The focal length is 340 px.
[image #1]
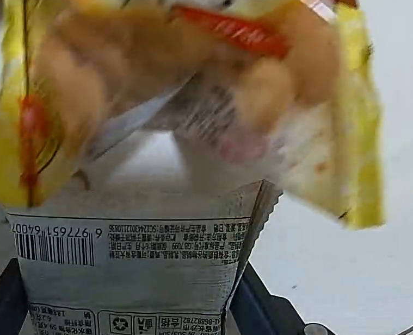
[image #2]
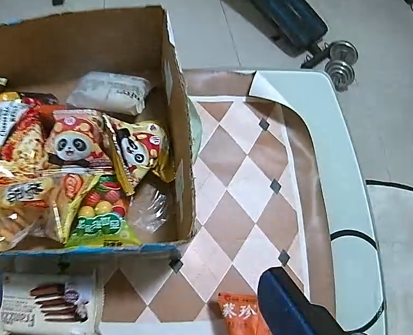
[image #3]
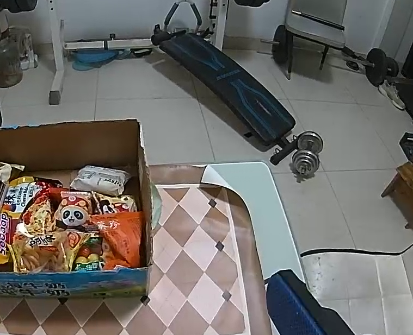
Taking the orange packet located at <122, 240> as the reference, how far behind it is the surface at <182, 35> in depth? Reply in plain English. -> The surface at <182, 35> sits deeper in the scene than the orange packet located at <122, 240>, by 173.4 centimetres.
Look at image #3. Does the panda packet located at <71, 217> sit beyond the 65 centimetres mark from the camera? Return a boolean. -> False
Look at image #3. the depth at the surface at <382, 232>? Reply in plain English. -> Along the camera's viewing axis, the surface at <382, 232> is 161.8 centimetres out.
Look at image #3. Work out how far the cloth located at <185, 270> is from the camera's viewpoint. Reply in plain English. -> In camera coordinates, the cloth located at <185, 270> has a depth of 51.7 centimetres.
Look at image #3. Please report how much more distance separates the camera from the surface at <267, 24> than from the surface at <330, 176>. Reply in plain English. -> The surface at <267, 24> sits deeper in the scene than the surface at <330, 176>, by 62.2 centimetres.
